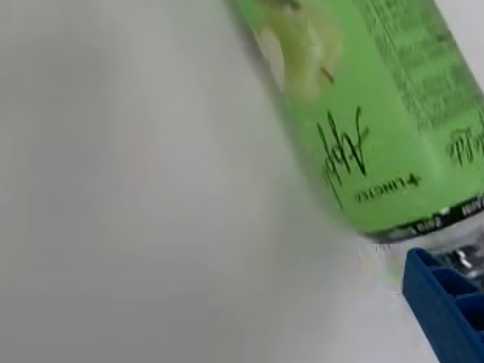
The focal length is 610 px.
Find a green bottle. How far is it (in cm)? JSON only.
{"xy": [362, 67], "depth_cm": 19.5}
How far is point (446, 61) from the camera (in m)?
0.196
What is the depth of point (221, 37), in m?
0.251
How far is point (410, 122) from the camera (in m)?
0.189
